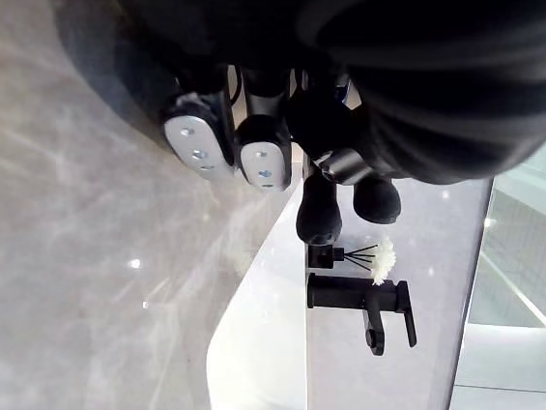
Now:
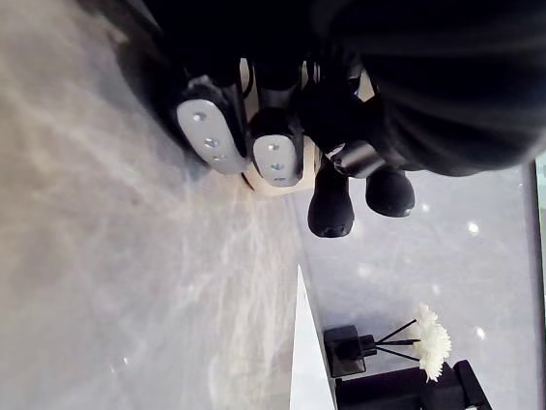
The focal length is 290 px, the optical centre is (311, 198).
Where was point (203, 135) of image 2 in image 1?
moved
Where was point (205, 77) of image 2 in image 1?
moved
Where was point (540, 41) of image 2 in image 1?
on the gripper
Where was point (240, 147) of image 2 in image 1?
on the gripper
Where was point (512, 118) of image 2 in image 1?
on the gripper
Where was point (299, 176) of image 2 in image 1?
on the gripper
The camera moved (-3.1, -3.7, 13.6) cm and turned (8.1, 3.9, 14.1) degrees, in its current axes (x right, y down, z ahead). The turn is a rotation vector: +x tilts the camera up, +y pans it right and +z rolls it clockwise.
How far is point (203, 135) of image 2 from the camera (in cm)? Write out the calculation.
Same point in image 1: it moved, so can't triangulate
Depth ≈ 8.8 cm
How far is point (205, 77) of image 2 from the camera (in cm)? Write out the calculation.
Same point in image 1: it moved, so can't triangulate
Depth ≈ 7.7 cm
